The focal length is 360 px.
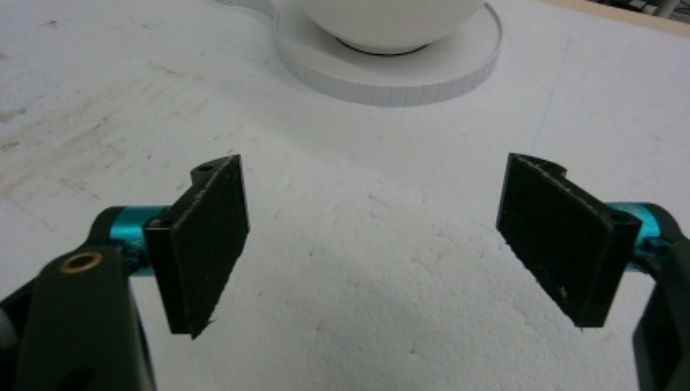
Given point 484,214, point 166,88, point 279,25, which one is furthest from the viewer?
point 279,25

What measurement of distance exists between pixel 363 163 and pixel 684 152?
18.3 cm

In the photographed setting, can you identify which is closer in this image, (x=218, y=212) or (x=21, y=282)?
(x=218, y=212)

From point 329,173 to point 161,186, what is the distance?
0.287 feet

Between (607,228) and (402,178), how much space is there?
0.120 metres

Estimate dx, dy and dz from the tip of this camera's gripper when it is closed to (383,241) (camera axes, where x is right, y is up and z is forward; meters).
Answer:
(0.009, -0.015, 0.052)

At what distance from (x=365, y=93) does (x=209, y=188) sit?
0.153 m

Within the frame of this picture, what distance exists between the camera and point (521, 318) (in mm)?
143

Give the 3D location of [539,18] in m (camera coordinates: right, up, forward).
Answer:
(0.161, 0.146, 0.290)

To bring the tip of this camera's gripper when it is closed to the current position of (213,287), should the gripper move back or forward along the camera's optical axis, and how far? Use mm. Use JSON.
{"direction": "back", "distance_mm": 26}

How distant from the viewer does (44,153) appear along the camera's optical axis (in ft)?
0.647

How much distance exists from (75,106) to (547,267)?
268 millimetres

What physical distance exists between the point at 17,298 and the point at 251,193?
0.394 ft

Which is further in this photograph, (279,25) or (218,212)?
(279,25)

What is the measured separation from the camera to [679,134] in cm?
20.9

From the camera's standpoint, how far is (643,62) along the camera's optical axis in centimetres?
25.3

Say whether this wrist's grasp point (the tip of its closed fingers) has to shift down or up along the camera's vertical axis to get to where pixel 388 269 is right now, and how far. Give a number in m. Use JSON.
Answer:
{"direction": "down", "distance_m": 0.026}

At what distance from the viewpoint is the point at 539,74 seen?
244 millimetres

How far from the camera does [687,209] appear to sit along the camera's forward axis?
176 mm

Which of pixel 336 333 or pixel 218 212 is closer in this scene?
pixel 218 212

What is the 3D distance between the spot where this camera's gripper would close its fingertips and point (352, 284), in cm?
5.1

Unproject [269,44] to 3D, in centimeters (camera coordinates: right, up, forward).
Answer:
(-5.6, 11.3, 26.5)

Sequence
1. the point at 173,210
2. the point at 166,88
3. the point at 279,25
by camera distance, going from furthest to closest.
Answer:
the point at 279,25, the point at 166,88, the point at 173,210

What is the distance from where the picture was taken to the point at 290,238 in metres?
0.165

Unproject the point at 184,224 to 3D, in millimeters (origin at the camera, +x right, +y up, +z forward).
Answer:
(-33, -6, 74)

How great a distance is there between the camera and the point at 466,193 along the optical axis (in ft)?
0.596

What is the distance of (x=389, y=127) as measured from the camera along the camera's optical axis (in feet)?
0.691
